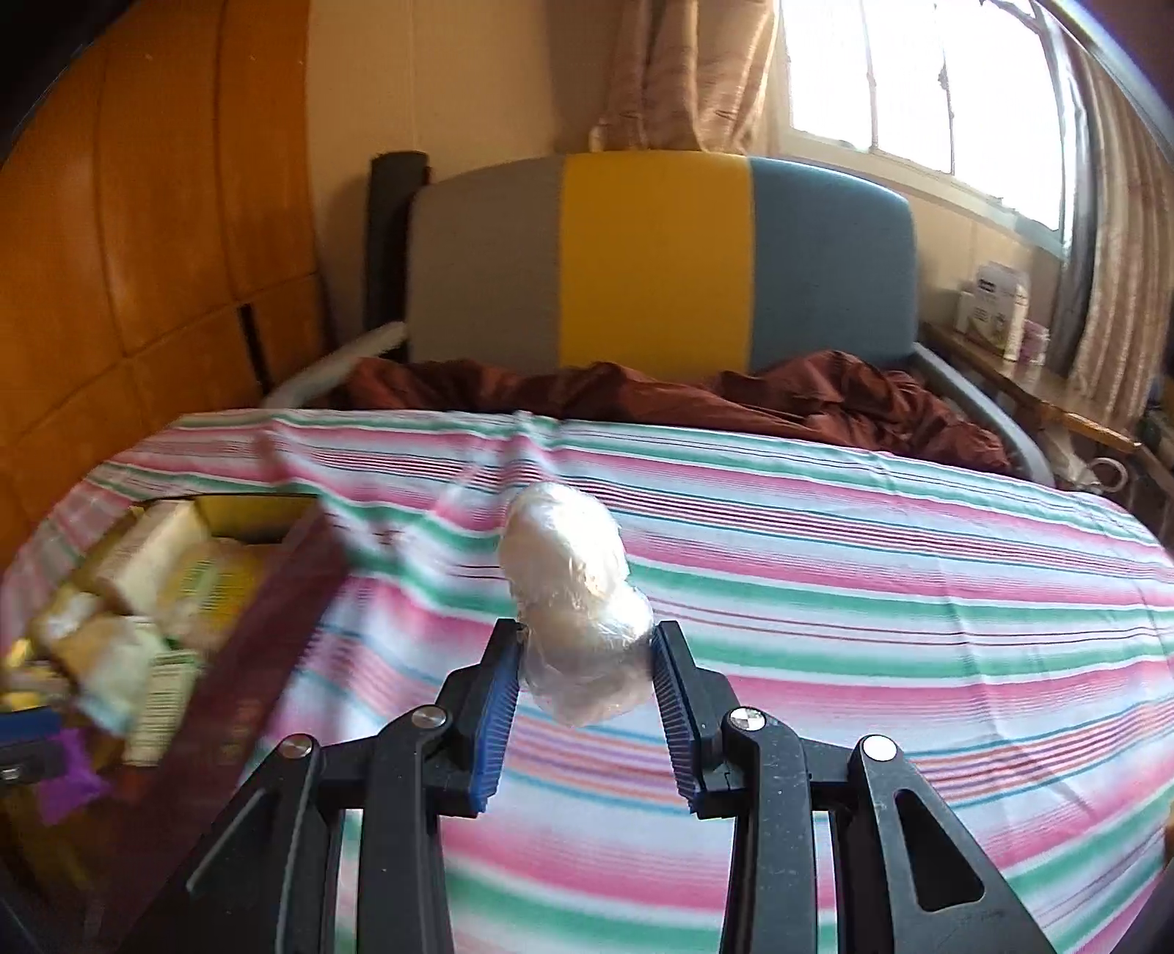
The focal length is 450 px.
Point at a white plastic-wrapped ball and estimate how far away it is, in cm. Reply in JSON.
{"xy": [573, 595], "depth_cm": 11.0}
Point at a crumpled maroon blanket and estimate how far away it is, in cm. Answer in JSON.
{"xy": [808, 397], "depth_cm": 46.4}
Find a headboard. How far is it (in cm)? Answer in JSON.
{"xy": [661, 257], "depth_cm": 75.0}
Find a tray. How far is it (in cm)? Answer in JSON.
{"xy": [243, 514], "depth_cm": 24.5}
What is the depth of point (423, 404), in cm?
51.9
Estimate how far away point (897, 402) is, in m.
0.487
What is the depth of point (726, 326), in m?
0.779
